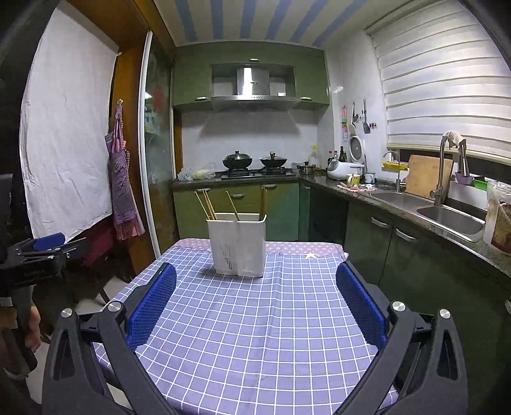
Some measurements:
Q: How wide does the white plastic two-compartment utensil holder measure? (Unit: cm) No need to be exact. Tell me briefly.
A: Width-wise, the white plastic two-compartment utensil holder comes in at 14 cm.
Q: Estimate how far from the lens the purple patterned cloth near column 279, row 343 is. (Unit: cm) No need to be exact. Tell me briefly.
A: The purple patterned cloth near column 279, row 343 appears at a camera distance of 29 cm.
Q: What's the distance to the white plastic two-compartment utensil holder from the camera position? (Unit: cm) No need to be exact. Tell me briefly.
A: The white plastic two-compartment utensil holder sits 48 cm from the camera.
